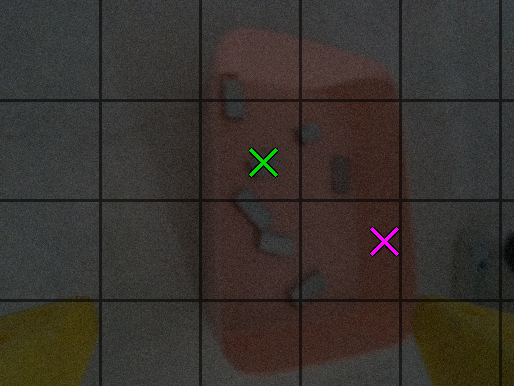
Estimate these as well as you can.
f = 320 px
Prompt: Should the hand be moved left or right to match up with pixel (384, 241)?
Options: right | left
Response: right

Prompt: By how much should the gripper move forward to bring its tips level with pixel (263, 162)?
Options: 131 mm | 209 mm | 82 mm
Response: 131 mm

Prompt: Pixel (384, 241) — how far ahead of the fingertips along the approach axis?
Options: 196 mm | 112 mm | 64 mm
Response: 112 mm

